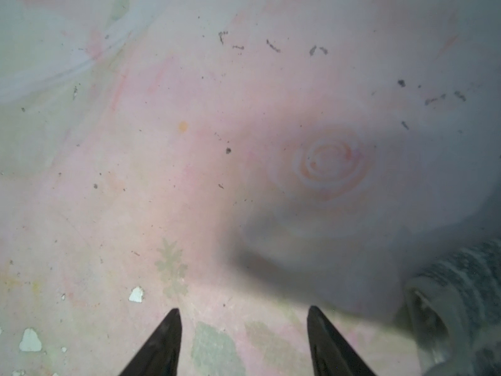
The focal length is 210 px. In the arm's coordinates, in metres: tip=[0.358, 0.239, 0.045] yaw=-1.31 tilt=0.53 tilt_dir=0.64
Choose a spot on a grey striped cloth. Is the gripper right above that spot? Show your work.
Grey striped cloth: at (472, 294)
Going straight down, the gripper lands at: (248, 285)
Gap right in the picture ≈ 0.099 m
Gap up in the picture ≈ 0.011 m (measured parallel to the ground, though from here the point appears below the landing spot)
Picture right, in the arm's axes = (cos(yaw), sin(yaw)) = (cos(-1.31), sin(-1.31)) = (0.258, -0.966)
Picture up, in the arm's axes = (-sin(yaw), cos(yaw)) = (0.966, 0.258)
Move = gap right · picture right + gap up · picture up = 0.099 · (0.258, -0.966) + 0.011 · (0.966, 0.258) = (0.036, -0.093) m
Target = tip + move = (0.358, 0.239) + (0.036, -0.093) = (0.394, 0.146) m
Length of the move = √(0.036² + (-0.093)²) = 0.100 m
Lined up (within 0.02 m)? 0.100 ≥ 0.02, so no
